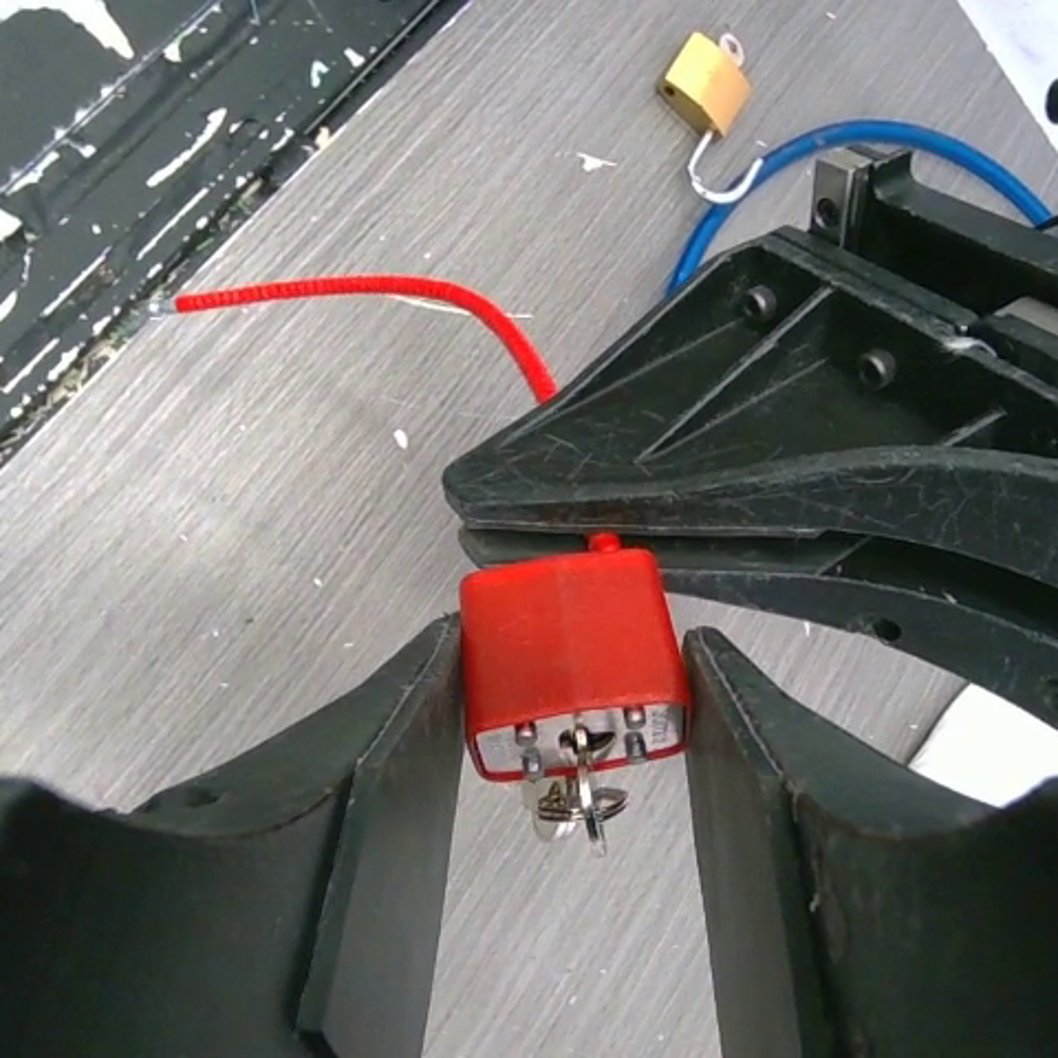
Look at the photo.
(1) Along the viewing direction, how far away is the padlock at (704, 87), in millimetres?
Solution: 486 mm
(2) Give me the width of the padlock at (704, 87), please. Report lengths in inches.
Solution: 1.8 in
